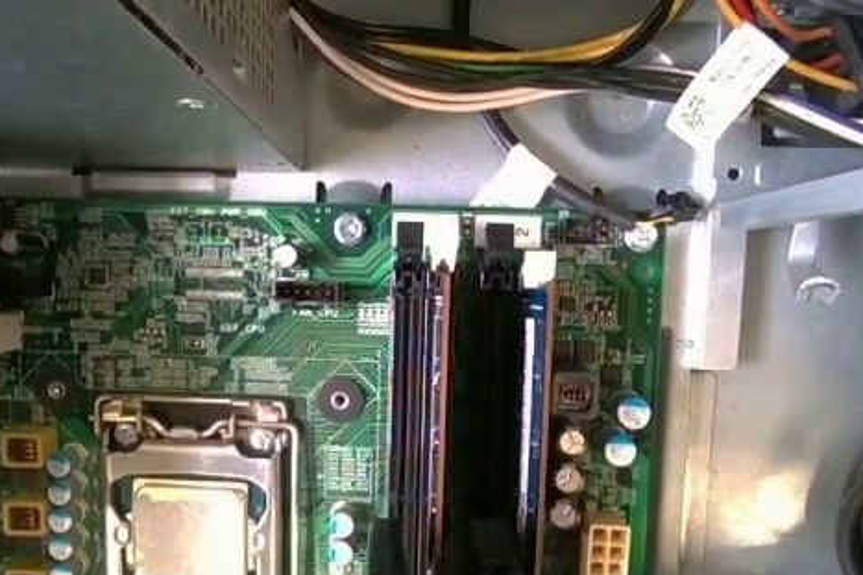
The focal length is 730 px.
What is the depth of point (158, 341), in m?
0.189
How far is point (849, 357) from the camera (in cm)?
19.8
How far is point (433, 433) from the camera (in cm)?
16.9
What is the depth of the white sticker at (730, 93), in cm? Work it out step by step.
Actual span ≈ 1.2 cm
Edge pixels: (702, 69), (746, 106)
Span in the image = √((746 - 702)² + (106 - 69)²) = 57 px
Depth = focal length × actual span / span in the image = 730 × 1.2 / 57 = 15.4 cm
